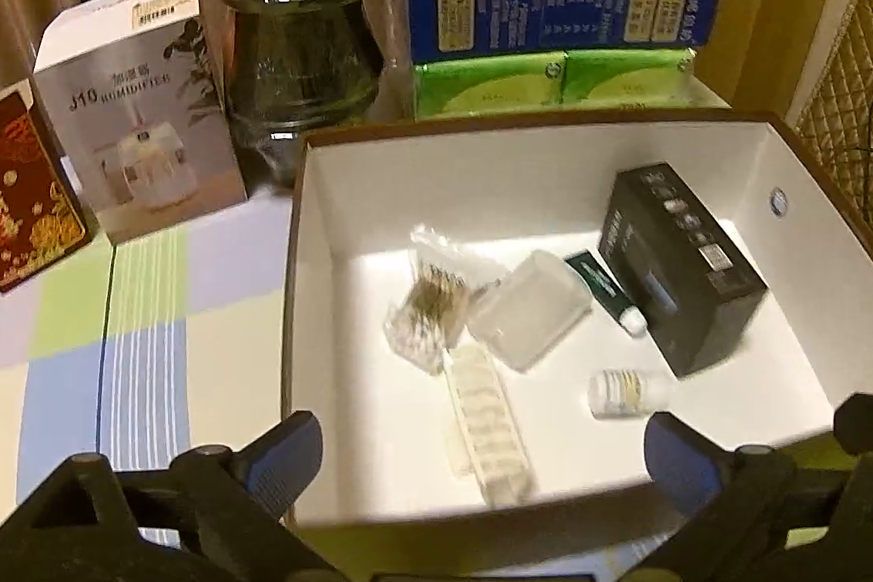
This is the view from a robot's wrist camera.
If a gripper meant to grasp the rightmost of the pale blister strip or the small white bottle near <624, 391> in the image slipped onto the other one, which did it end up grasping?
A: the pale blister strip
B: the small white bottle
A

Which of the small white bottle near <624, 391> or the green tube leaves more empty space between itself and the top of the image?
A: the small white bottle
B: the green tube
A

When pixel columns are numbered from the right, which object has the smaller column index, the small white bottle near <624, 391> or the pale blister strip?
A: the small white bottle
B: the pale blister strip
A

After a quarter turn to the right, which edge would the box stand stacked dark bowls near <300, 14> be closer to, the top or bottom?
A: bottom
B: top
B

